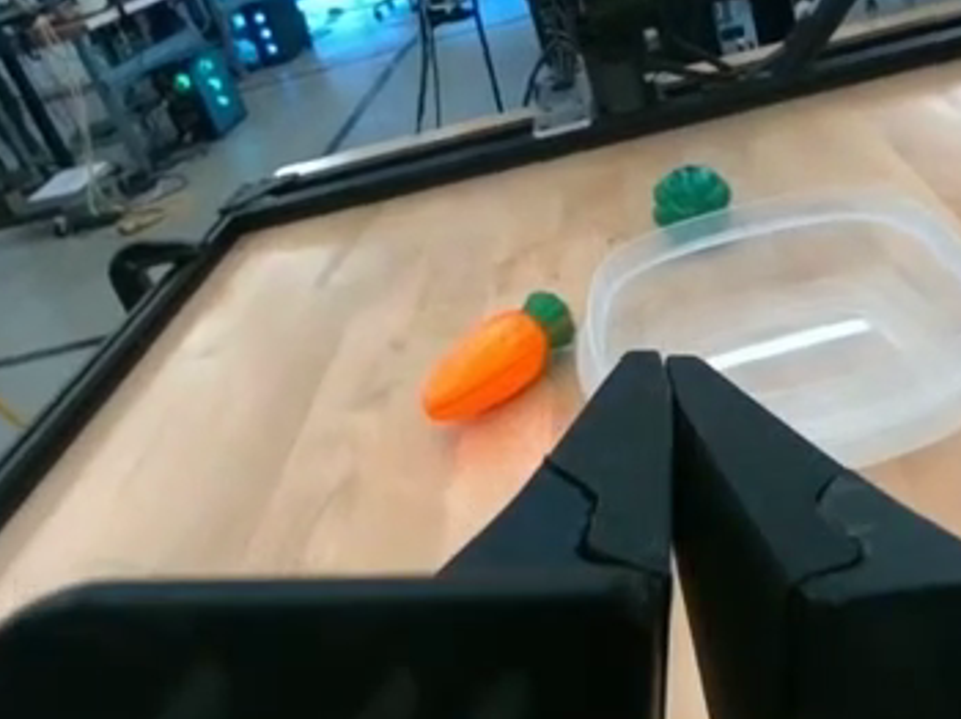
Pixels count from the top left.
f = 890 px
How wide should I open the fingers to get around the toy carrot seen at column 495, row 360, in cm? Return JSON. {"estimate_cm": 3.8}
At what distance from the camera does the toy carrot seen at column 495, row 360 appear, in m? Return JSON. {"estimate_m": 0.445}
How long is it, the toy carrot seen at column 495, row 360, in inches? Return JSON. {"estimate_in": 3.6}
